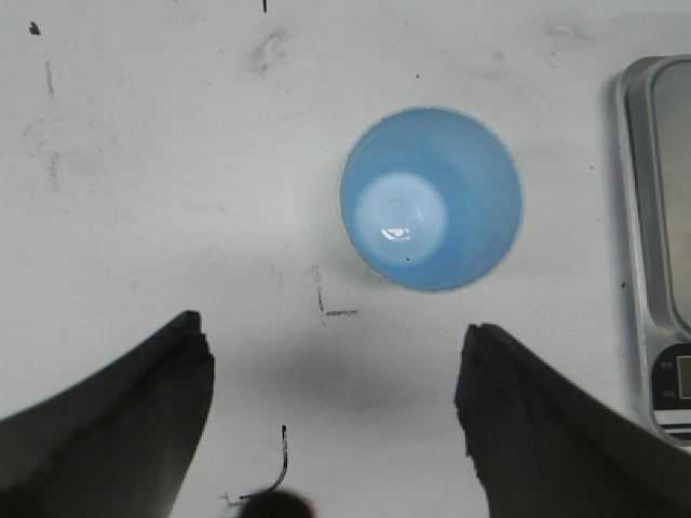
In the real scene, the surface at x=403, y=177 and the surface at x=119, y=297 are separated by 6in, point to point.
In the real scene, the surface at x=132, y=407 and the surface at x=395, y=182 are separated by 9in, point to point.
In the real scene, the surface at x=300, y=401 and the surface at x=608, y=381 are separated by 7in, point to point.
The range from the camera to the surface at x=608, y=381 is 11in.
The depth of the surface at x=119, y=297 is 11in.
Seen from the camera, the surface at x=464, y=215 lies at a depth of 11in.
The surface at x=132, y=407 appears at a camera distance of 3in.
